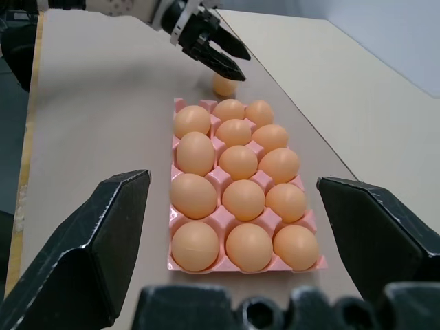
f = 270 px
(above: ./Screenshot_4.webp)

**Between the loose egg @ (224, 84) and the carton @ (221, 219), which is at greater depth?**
the loose egg

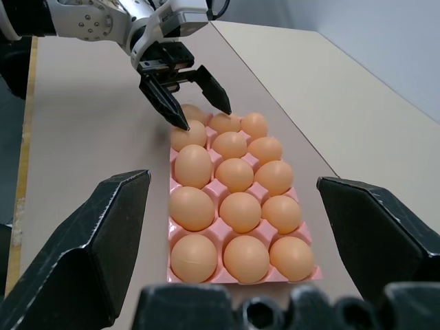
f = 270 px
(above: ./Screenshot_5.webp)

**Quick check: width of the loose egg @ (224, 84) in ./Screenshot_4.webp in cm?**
3.7 cm

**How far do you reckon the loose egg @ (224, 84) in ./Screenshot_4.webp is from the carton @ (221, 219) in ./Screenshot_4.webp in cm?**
23.9 cm

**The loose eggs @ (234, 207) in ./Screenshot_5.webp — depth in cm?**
25.5 cm

